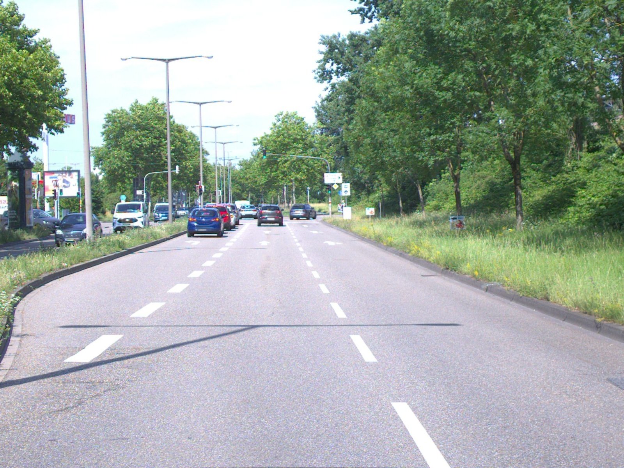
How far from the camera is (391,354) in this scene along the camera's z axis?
14339 mm

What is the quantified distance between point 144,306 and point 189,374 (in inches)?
345

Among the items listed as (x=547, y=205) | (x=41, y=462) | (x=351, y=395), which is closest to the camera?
(x=41, y=462)

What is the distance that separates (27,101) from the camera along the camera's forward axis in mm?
56514

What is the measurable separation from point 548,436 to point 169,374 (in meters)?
4.42

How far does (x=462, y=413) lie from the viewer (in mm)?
10130

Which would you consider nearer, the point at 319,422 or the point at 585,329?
the point at 319,422

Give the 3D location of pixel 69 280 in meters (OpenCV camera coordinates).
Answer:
(-5.20, 1.00, 28.56)

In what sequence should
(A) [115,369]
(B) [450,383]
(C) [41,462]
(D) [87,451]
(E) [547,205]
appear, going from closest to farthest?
(C) [41,462] → (D) [87,451] → (B) [450,383] → (A) [115,369] → (E) [547,205]

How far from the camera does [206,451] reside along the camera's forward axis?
8481 millimetres

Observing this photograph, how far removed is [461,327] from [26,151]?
59266 millimetres

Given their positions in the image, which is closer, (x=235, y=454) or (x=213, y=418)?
(x=235, y=454)

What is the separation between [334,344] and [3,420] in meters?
6.19

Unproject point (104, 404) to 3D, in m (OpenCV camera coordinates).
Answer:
(-1.63, 1.33, 10.48)

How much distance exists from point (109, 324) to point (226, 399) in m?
7.37

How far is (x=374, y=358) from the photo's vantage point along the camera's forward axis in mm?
13820

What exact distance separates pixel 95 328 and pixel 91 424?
305 inches

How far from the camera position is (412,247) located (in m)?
45.6

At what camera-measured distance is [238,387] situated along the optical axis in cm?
1150

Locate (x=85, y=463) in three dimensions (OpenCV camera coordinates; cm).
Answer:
(-136, 137, 801)

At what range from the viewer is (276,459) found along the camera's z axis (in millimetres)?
8163

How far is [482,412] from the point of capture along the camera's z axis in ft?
33.3

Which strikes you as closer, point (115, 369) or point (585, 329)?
point (115, 369)
